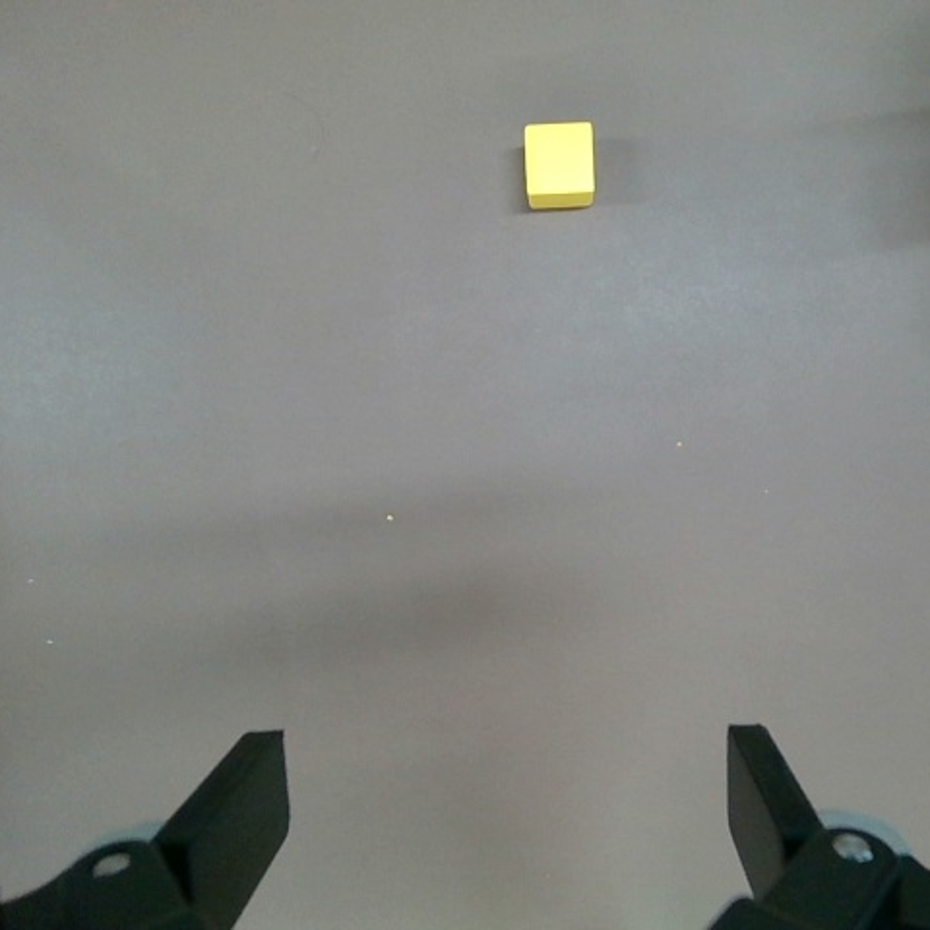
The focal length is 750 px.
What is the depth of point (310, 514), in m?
0.623
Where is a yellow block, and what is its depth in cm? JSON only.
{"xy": [558, 165], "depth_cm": 54.3}
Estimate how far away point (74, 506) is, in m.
0.624
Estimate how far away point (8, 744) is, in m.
0.651
